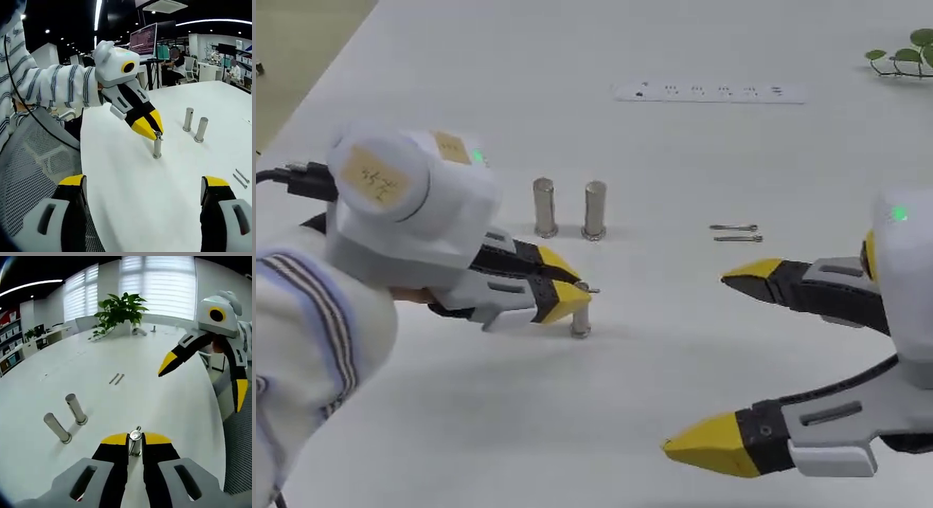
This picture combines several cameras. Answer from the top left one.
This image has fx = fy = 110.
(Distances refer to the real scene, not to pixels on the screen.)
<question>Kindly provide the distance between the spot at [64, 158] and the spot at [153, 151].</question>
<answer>21.9 cm</answer>
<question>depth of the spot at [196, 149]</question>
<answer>21.7 cm</answer>
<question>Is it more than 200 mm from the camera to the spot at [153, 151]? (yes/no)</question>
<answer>yes</answer>
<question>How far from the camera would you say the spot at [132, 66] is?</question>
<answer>17.3 cm</answer>
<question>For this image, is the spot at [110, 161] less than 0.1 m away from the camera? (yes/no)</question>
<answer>no</answer>
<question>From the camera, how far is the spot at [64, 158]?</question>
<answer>23.8 cm</answer>
